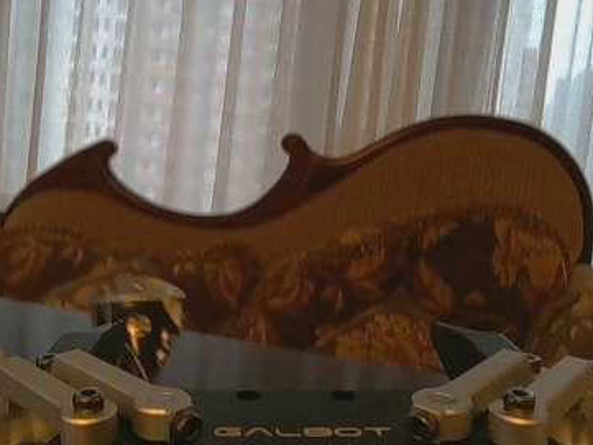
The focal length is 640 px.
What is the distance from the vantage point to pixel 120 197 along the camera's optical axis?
1.830m

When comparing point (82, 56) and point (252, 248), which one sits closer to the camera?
point (252, 248)

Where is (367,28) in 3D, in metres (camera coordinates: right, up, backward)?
(0.251, 0.699, -2.298)

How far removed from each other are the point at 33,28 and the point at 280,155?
109.6 centimetres

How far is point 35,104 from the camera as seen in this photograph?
2444mm

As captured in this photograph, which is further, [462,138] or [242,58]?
[242,58]

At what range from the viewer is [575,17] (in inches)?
87.99

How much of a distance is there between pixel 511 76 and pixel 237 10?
3.301ft

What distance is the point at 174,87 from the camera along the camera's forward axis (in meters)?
2.384

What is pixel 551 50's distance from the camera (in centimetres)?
225.6

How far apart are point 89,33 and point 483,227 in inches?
66.41

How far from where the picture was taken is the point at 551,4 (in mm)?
2239

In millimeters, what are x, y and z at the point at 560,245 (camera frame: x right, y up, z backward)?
(591, -49, -1492)

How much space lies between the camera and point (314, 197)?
5.841 ft

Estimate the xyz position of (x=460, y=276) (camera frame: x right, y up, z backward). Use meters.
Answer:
(0.363, -0.119, -1.473)

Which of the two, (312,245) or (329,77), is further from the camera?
(329,77)

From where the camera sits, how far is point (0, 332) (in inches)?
20.22

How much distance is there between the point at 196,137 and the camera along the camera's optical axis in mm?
2401

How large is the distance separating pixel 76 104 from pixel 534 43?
169.9 centimetres

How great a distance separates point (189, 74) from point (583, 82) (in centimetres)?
139.5

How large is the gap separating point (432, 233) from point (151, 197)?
128.0cm
